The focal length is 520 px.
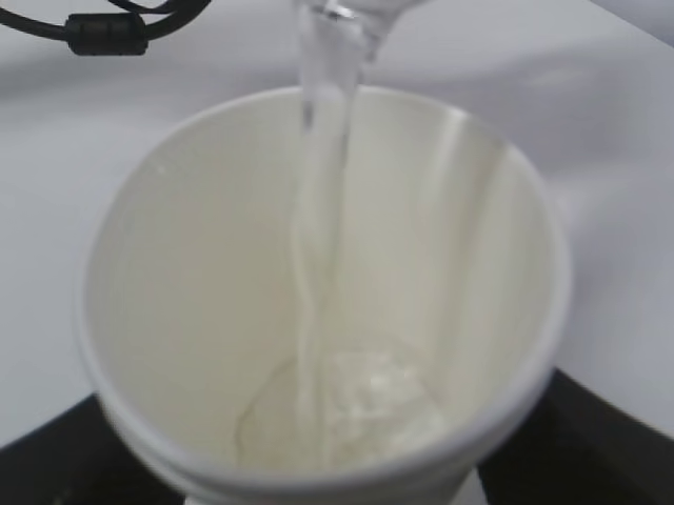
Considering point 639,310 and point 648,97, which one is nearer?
point 639,310

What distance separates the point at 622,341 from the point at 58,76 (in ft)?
1.226

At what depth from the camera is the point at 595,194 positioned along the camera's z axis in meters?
0.252

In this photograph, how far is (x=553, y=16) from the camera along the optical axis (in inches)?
15.27

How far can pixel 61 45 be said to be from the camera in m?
0.394

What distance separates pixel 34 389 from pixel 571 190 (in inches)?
9.75

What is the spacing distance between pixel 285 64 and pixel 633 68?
22.6 centimetres

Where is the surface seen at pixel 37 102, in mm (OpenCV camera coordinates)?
(-196, -85, 338)

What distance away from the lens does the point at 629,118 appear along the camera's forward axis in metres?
0.294

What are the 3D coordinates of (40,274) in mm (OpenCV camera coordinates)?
(-134, 18, 233)

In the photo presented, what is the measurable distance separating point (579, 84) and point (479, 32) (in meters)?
0.090

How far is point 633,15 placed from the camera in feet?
1.251

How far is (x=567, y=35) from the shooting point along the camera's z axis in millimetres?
366

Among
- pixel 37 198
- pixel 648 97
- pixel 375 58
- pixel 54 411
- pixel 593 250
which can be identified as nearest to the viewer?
pixel 54 411

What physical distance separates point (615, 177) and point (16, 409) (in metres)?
0.280

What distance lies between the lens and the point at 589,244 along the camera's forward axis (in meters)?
0.229

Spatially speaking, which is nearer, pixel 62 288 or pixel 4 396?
pixel 4 396

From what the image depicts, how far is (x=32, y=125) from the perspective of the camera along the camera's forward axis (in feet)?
1.048

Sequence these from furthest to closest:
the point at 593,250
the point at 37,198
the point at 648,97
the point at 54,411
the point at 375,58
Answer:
1. the point at 375,58
2. the point at 648,97
3. the point at 37,198
4. the point at 593,250
5. the point at 54,411

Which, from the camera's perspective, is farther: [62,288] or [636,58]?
[636,58]

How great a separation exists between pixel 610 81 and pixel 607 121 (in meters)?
0.045

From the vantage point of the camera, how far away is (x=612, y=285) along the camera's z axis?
8.38 inches

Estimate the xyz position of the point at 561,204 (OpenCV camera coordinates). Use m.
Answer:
(0.106, -0.014, 0.248)
